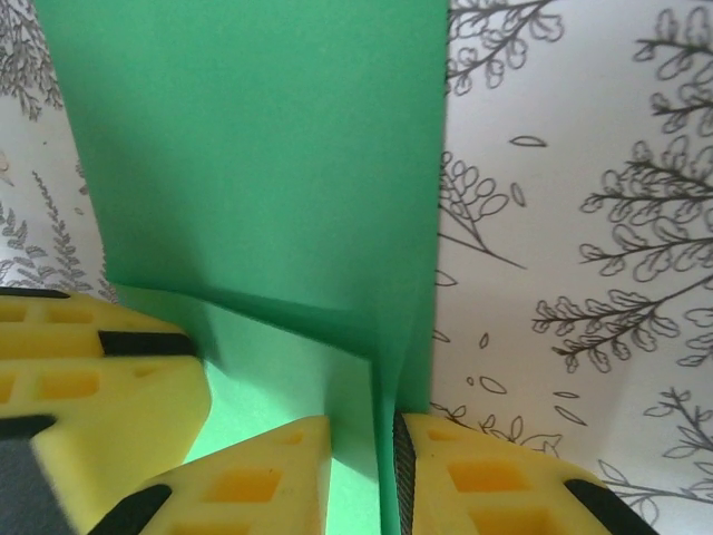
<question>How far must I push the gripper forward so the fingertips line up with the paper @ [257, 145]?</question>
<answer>1.7 centimetres</answer>
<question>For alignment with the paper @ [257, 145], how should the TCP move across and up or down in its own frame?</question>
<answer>Left 2.1 centimetres, then up 5.7 centimetres</answer>
